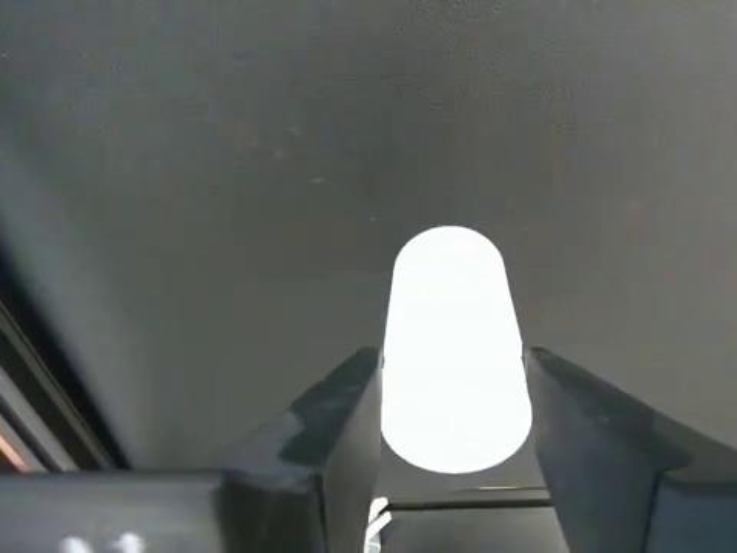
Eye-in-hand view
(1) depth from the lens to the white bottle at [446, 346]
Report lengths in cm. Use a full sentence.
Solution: From the viewpoint of this photo, the white bottle at [446, 346] is 10.3 cm away.
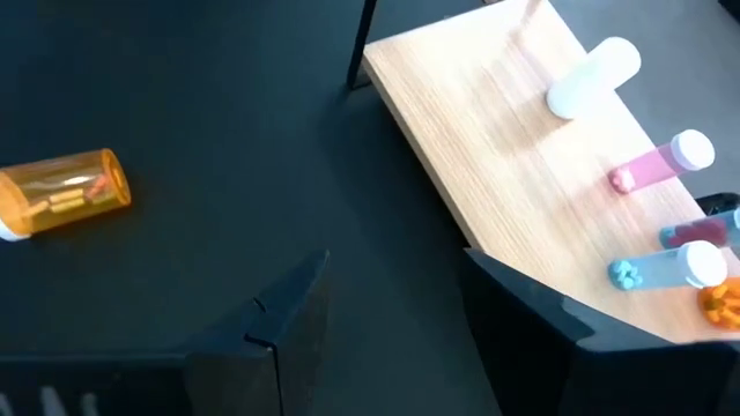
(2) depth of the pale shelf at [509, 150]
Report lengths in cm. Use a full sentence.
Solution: From the viewpoint of this photo, the pale shelf at [509, 150] is 29.0 cm away.
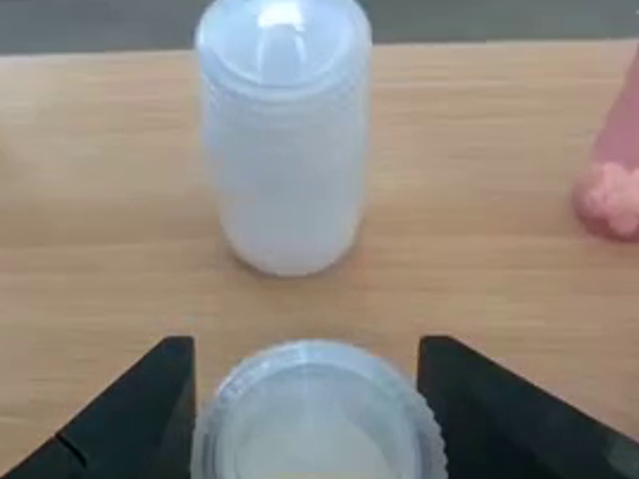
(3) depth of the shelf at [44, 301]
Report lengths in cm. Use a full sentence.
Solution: From the viewpoint of this photo, the shelf at [44, 301] is 17.8 cm away.
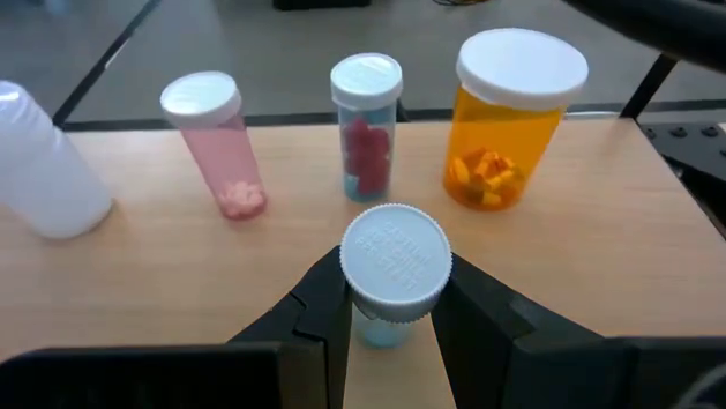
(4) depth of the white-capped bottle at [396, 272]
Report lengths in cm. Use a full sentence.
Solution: From the viewpoint of this photo, the white-capped bottle at [396, 272] is 8.6 cm away.
